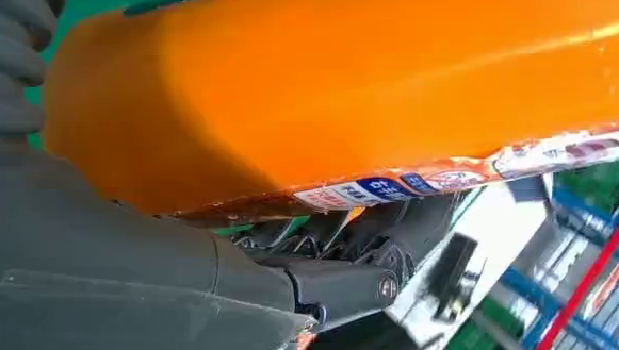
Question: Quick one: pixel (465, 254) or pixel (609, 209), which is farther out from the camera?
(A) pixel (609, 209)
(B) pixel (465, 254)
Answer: (A)

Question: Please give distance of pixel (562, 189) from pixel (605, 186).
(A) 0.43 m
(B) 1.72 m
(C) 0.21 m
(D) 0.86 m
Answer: (C)

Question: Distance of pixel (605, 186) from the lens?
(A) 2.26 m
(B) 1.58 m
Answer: (A)

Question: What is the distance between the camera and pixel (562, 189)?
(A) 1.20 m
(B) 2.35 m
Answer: (B)

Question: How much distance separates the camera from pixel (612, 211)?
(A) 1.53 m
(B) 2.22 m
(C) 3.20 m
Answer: (B)

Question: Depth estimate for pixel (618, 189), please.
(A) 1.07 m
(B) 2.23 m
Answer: (B)

